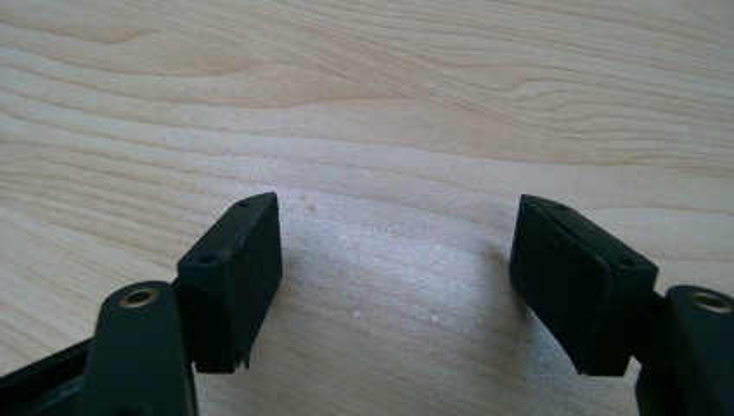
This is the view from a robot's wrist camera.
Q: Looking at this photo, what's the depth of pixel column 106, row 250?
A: 4.2 inches
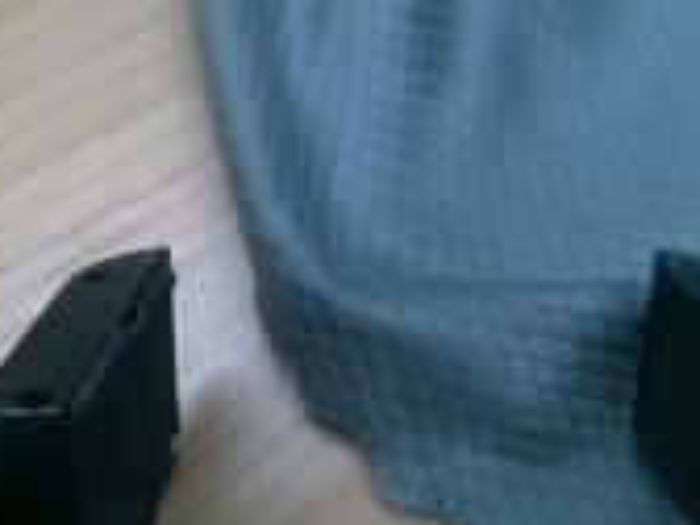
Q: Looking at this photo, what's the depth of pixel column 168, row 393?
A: 3.8 inches
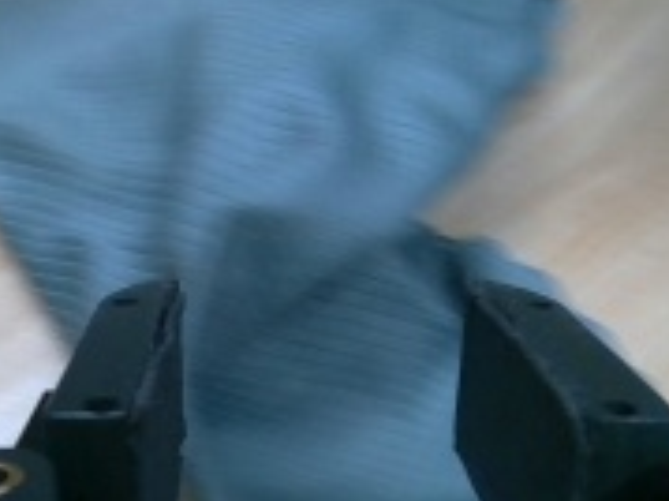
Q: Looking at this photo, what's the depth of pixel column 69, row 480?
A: 2.7 inches
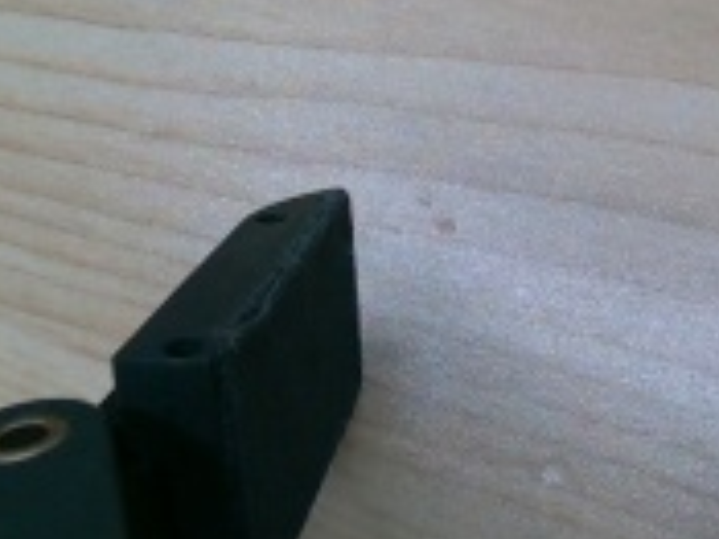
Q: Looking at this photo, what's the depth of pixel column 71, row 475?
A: 2.5 inches
